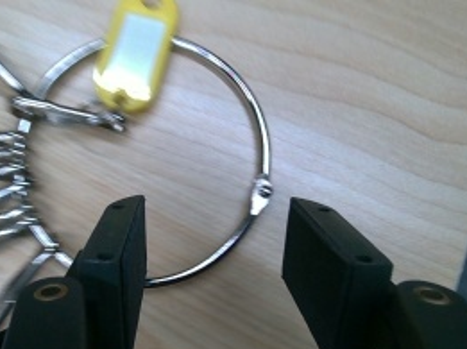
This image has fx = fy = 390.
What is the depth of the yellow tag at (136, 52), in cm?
13.0
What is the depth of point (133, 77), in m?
0.129
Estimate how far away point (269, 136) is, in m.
0.136
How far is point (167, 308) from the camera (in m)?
0.127
